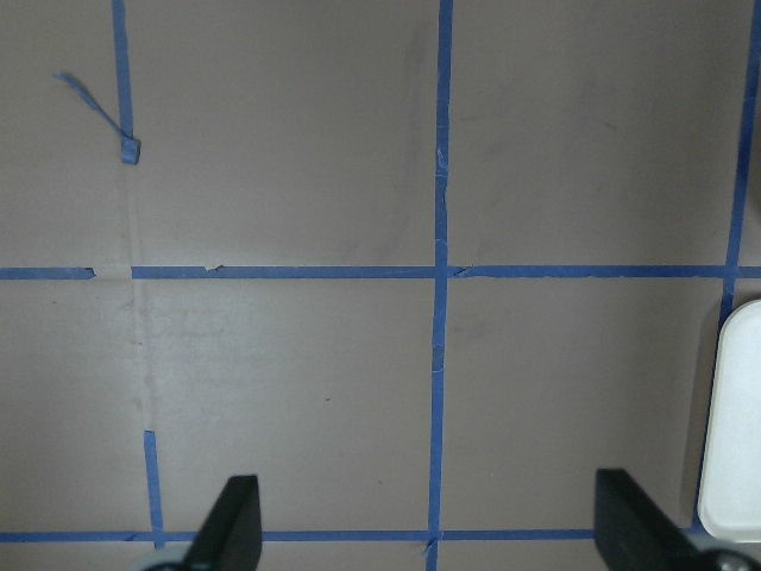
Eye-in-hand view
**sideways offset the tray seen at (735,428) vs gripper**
29.3 cm right

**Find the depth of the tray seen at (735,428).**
47.8 cm

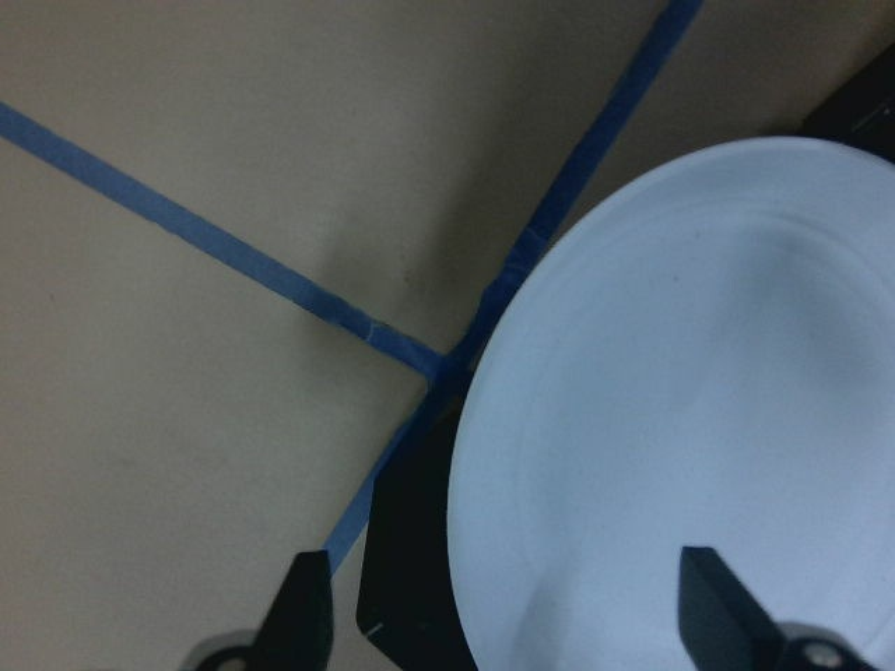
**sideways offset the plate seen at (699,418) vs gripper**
6.8 cm right

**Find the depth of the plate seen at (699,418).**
21.1 cm

